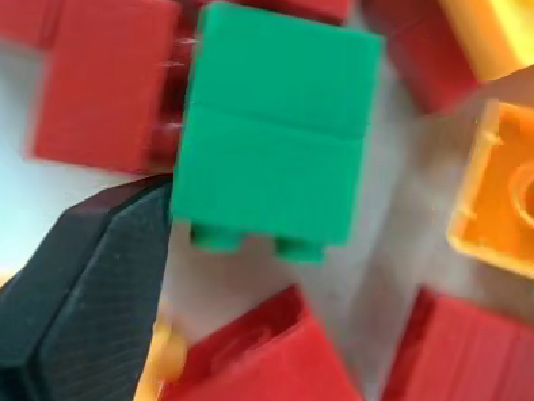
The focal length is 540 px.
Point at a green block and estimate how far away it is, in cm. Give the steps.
Pixel: (267, 67)
Endpoints: (200, 52), (374, 89)
Size in the image = √((374 − 200)² + (89 − 52)²) = 178 px
Actual size ≈ 3.0 cm
Distance = focal length × actual size ÷ size in the image = 540 × 3.0 ÷ 178 = 9.1 cm
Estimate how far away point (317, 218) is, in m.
0.09
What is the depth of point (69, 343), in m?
0.06
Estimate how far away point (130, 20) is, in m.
0.09
